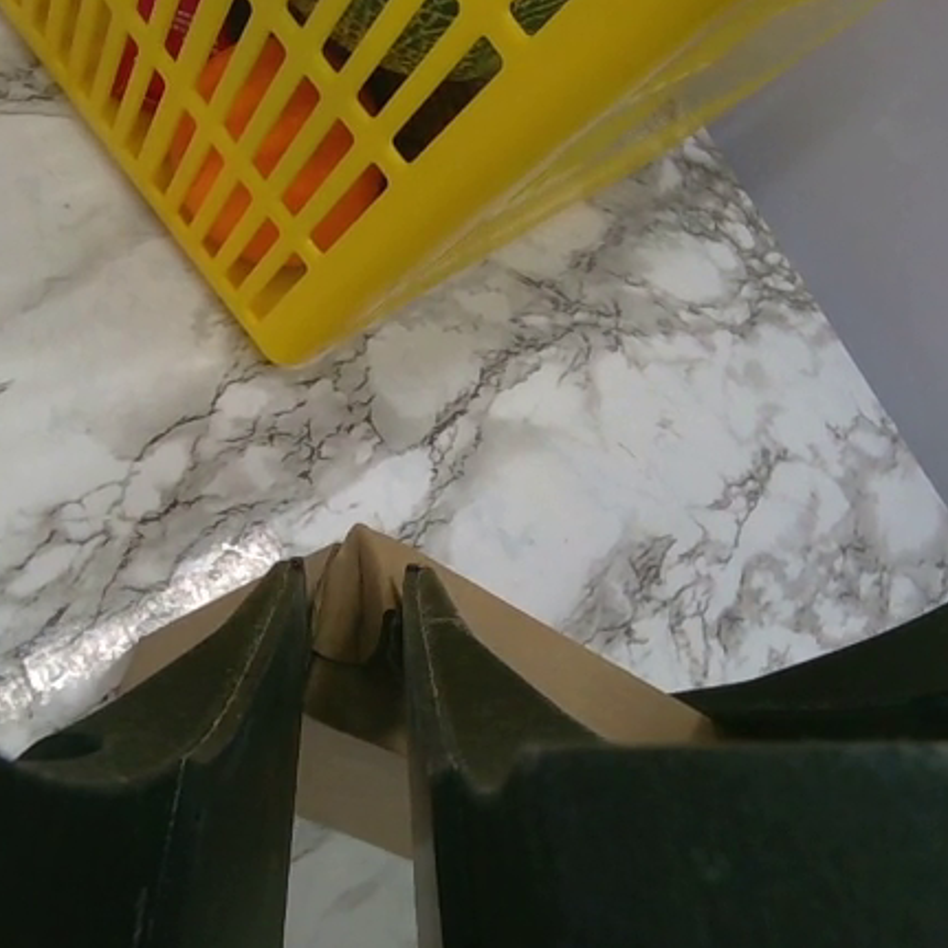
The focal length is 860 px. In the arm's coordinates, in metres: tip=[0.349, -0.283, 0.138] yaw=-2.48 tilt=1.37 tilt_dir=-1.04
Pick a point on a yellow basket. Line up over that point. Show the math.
Yellow basket: at (676, 27)
Spot straight below the gripper: (335, 597)
Gap right in the picture ≈ 0.038 m
Gap up in the picture ≈ 0.106 m
Picture right, in the arm's axes = (cos(yaw), sin(yaw)) = (cos(-2.48), sin(-2.48)) = (-0.789, -0.614)
Picture up, in the arm's axes = (-sin(yaw), cos(yaw)) = (0.614, -0.789)
Move = gap right × picture right + gap up × picture up = 0.038 × (-0.789, -0.614) + 0.106 × (0.614, -0.789) = (0.035, -0.107) m
New position = tip + move = (0.349, -0.283) + (0.035, -0.107) = (0.384, -0.390) m
Length of the move = √(0.035² + (-0.107)²) = 0.113 m
Lined up before the move (within 0.02 m)? 0.113 ≥ 0.02, so no
